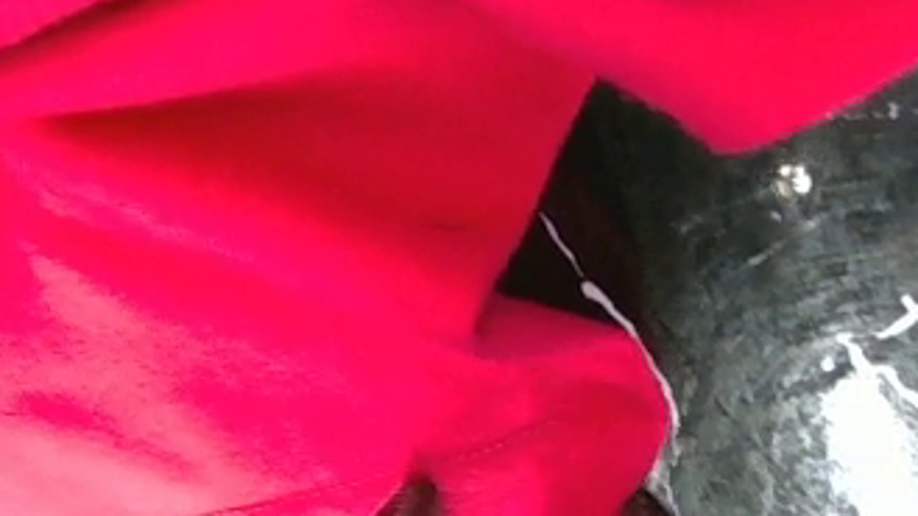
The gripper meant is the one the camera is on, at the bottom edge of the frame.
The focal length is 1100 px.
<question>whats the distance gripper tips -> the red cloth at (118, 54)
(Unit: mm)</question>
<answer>About 78 millimetres.</answer>
